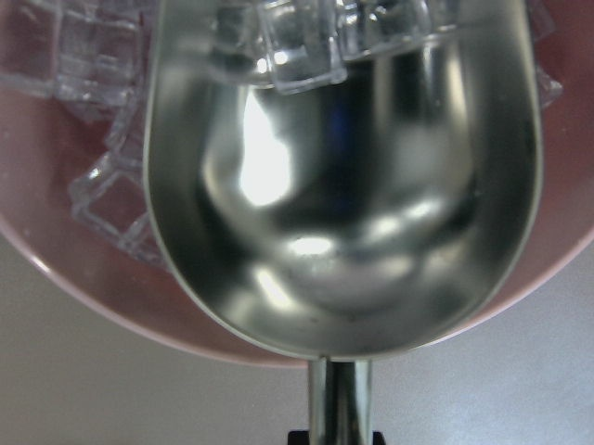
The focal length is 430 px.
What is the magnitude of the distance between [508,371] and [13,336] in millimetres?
319

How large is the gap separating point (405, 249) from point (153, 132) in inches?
3.83

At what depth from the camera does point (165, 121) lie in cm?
14.6

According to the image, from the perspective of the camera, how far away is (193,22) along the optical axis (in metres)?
0.146

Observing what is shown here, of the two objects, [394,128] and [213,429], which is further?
[213,429]

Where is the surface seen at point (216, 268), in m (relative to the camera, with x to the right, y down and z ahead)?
(-0.028, 0.016, 0.146)

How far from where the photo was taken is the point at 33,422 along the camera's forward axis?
0.273m

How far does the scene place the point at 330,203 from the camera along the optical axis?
15.9cm

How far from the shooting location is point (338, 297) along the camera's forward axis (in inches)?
5.80

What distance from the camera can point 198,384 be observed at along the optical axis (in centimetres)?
27.5

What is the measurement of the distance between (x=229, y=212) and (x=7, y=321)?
0.563ft

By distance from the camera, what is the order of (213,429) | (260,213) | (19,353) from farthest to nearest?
(213,429) → (19,353) → (260,213)

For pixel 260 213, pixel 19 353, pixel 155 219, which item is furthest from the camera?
pixel 19 353

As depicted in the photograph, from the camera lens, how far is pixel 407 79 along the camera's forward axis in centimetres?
15.8

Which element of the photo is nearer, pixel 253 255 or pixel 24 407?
pixel 253 255

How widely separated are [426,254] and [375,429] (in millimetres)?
209

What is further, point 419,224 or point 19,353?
point 19,353

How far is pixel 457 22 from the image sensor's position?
15.4 cm

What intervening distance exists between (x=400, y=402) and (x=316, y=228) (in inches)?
7.98

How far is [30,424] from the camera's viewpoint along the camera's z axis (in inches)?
10.74

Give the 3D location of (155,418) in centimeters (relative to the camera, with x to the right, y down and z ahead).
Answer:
(-9.4, 13.1, 28.3)

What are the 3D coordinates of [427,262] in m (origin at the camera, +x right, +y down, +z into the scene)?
(0.047, 0.015, 0.155)

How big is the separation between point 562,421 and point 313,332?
12.25 inches
